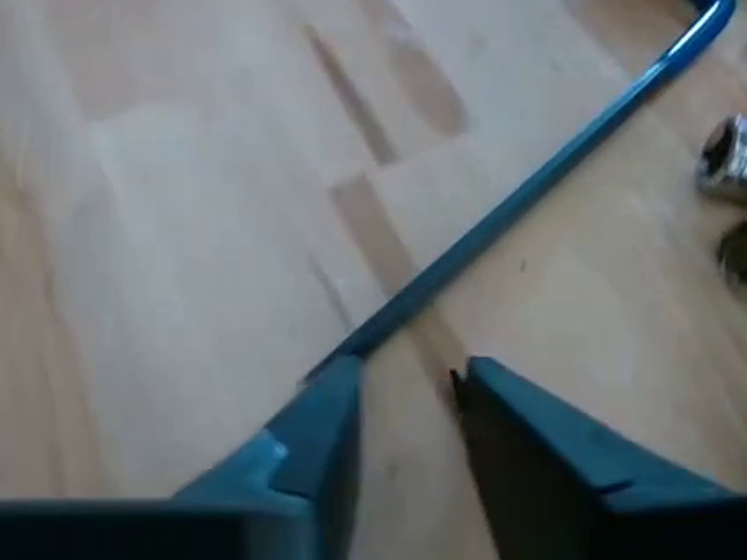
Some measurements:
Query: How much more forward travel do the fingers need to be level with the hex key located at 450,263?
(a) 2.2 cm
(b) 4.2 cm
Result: (a) 2.2 cm
